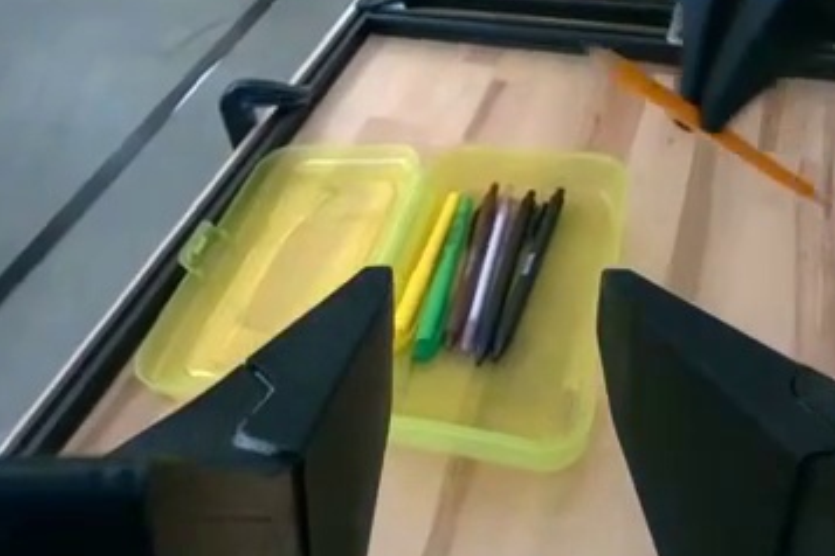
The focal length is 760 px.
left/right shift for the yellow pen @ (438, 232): 4 mm left.
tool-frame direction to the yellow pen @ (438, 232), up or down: Down.
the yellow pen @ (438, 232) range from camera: 522 mm.
